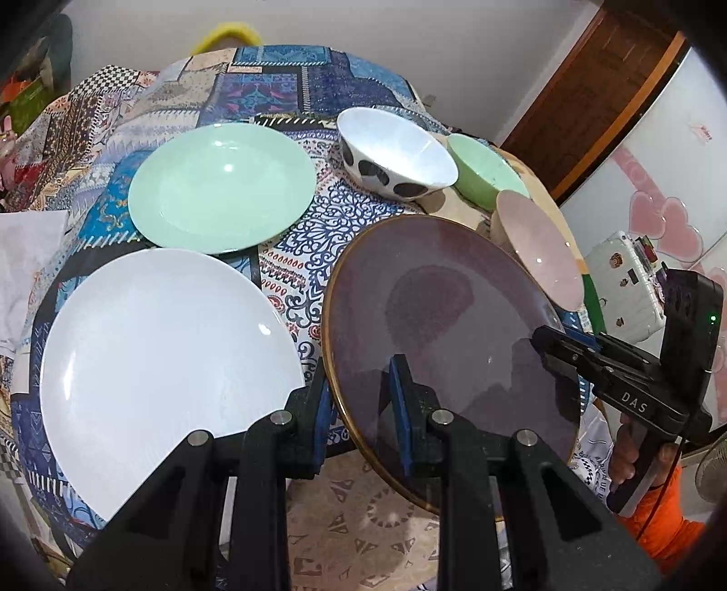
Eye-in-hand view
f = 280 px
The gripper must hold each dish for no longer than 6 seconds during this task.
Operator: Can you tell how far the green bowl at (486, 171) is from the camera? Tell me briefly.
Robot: The green bowl at (486, 171) has a depth from the camera of 38cm.
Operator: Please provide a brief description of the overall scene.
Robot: Several plates and bowls in various colours are arranged on a surface covered with a patchwork-patterned cloth. Black gripper jaws extend into the view from the bottom, and a person's hand holds another black device at the right. A pale wall and a brown wooden door are visible in the background.
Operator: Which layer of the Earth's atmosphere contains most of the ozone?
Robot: The stratosphere
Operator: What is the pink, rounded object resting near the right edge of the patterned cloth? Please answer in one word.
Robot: Bowl
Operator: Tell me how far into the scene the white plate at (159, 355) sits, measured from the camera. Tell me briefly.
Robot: Measured from the camera, the white plate at (159, 355) is 14cm away.
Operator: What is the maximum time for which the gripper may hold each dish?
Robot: The gripper may hold each dish for a maximum of 6 seconds.
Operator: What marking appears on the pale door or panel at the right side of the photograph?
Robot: It is decorated with pink heart shapes.
